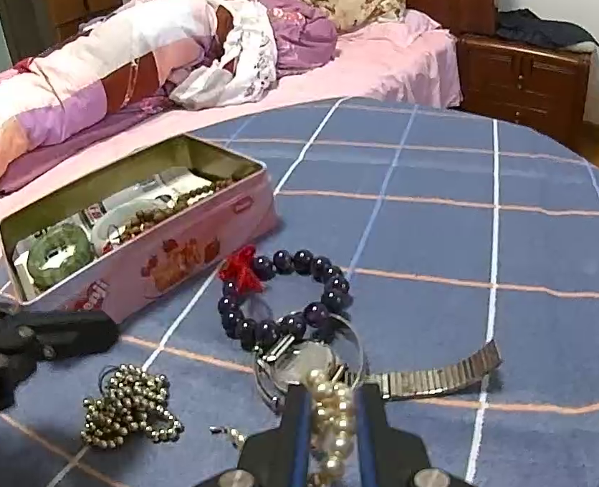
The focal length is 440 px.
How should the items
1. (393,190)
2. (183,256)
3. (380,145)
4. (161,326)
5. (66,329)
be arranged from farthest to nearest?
1. (380,145)
2. (393,190)
3. (183,256)
4. (161,326)
5. (66,329)

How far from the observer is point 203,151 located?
38.7 cm

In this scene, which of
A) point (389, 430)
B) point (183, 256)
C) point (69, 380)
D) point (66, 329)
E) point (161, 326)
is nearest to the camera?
point (389, 430)

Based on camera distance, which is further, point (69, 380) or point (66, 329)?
point (69, 380)

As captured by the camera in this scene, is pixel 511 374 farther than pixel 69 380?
No

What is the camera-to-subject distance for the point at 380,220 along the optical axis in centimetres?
31.8

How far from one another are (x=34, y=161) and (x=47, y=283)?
0.792 m

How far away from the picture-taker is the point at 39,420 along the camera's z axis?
203mm

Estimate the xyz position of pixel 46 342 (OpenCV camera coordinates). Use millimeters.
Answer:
(-103, 37, 154)

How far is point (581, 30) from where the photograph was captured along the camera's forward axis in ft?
4.481

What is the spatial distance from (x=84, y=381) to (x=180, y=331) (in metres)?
0.067

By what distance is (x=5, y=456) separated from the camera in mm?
180

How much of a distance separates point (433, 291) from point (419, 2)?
1744 mm

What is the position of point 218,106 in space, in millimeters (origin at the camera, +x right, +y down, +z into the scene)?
(-205, -345, 1056)

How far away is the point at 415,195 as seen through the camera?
33.8cm

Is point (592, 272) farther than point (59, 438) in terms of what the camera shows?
Yes

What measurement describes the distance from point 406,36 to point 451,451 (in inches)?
62.76

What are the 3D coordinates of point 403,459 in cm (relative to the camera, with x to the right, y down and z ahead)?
(2.1, 4.5, 8.2)

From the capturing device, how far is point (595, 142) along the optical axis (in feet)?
5.406

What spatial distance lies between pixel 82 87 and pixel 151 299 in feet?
2.864

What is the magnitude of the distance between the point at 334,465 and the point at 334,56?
1.413 metres

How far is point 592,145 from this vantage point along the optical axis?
1.619 meters

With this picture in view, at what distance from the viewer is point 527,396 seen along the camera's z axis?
18.1 cm
